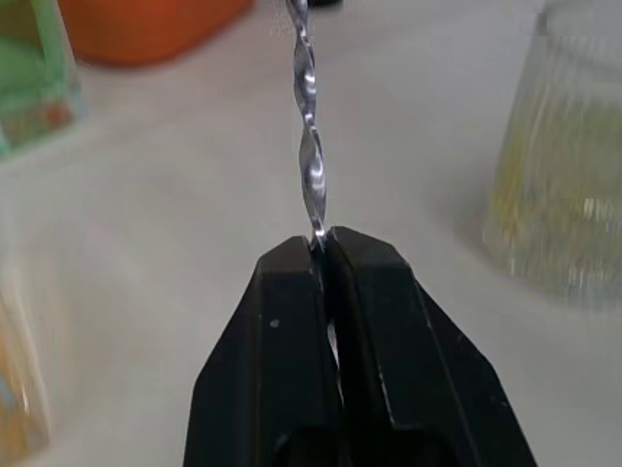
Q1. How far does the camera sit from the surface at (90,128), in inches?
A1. Looks like 12.1in.

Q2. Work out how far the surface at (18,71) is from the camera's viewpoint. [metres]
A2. Estimated at 0.279m.

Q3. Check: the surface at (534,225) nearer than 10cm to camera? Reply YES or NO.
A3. NO

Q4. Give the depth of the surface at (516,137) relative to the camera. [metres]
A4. Approximately 0.209m.

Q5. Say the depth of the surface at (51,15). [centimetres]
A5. I'd estimate 28.1cm.

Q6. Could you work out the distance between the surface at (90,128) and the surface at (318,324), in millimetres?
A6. About 277mm apart.

